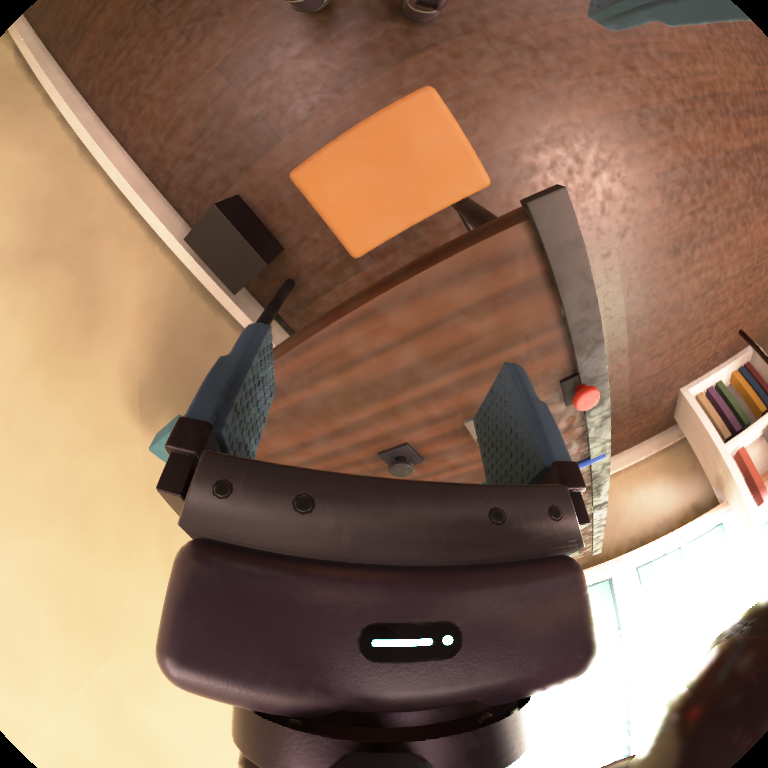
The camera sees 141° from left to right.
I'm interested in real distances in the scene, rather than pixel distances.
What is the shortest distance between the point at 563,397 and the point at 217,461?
1.585 feet

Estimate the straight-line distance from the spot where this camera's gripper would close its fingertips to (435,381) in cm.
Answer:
29.6

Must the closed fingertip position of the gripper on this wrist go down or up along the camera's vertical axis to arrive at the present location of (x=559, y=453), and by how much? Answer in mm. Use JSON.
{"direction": "down", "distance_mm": 26}

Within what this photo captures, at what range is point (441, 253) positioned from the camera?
0.322 metres

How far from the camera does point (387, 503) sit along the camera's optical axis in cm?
6.3

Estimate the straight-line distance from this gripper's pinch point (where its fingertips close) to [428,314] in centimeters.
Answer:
23.8

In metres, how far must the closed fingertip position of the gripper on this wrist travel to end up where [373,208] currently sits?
0.172

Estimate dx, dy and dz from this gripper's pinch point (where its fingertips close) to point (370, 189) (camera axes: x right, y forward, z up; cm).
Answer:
(-1.1, 8.6, 15.4)

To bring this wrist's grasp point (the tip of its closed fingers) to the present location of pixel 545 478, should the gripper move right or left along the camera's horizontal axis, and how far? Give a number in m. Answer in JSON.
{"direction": "right", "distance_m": 0.052}

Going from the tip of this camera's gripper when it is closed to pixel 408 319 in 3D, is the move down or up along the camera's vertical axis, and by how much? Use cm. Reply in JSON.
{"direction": "up", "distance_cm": 7.2}

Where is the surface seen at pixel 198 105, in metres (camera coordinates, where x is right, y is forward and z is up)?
(-0.640, 0.628, 0.961)

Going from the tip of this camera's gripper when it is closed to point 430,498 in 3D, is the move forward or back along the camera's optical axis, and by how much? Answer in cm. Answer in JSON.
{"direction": "back", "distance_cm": 6.6}

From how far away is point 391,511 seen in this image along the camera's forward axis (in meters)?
0.062

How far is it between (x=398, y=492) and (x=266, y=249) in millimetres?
1056

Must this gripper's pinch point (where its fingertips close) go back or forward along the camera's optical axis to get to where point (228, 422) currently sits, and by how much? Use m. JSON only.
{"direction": "back", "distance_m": 0.052}

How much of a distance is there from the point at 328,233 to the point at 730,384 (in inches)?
112.09

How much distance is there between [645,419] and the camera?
1.594 m

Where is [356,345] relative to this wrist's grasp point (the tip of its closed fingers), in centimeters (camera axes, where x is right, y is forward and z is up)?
(-3.5, 25.3, 4.5)

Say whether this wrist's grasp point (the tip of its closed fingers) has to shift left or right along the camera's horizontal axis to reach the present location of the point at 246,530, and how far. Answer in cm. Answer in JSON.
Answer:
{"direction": "left", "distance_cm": 2.7}

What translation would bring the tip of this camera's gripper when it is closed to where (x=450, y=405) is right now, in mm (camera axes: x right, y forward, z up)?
(97, 318, -34)
